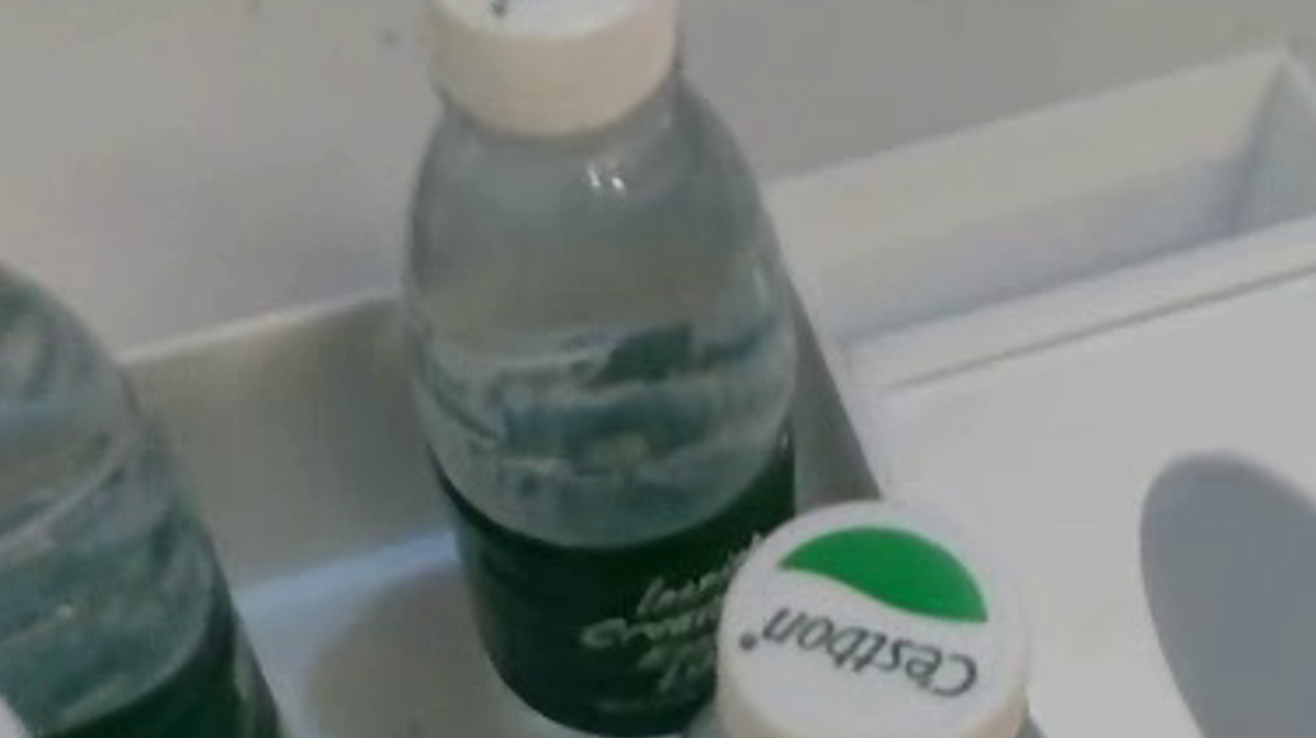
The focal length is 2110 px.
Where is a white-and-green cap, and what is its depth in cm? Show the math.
Pixel: (876, 641)
Edges: (719, 669), (1027, 669)
Apparent size = 1027 - 719 = 308 px
Actual size ≈ 3.1 cm
Depth = focal length · actual size / apparent size = 2110 · 3.1 / 308 = 21.2 cm
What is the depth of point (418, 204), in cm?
30.1
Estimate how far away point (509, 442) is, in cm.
31.4
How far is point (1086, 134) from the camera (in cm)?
40.0
